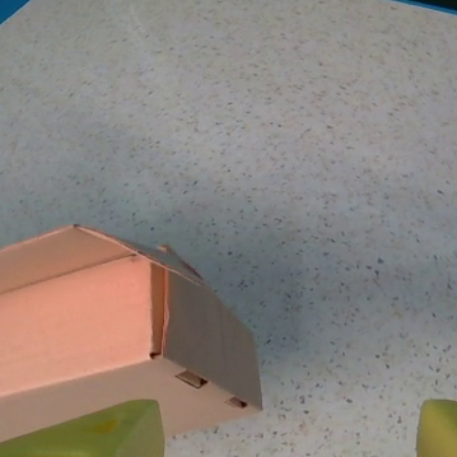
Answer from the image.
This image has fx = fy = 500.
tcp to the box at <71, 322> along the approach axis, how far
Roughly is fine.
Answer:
Something like 3 in.
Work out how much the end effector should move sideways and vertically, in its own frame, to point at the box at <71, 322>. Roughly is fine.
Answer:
It's 3 in left and 1 in down in the gripper's frame.
